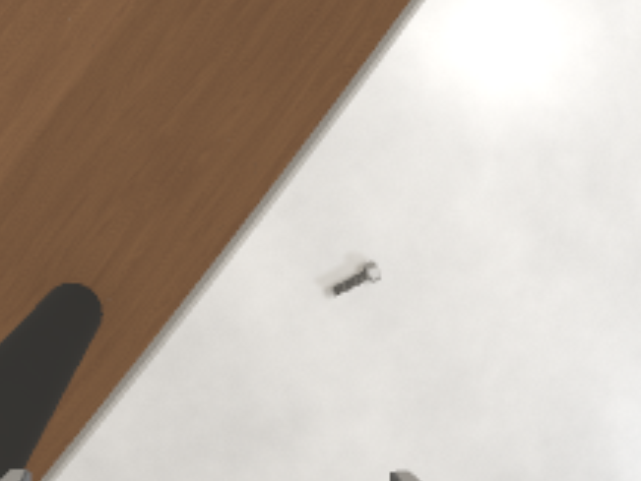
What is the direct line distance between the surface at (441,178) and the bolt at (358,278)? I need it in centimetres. Roughly 5.7 centimetres.
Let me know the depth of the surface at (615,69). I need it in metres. Roughly 0.339 metres.
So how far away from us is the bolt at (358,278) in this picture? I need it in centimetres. Roughly 32.6 centimetres.
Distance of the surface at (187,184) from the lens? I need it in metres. Roughly 1.083 metres.
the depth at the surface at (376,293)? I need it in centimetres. Roughly 33.4 centimetres.
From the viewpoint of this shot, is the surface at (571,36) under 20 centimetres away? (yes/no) No.
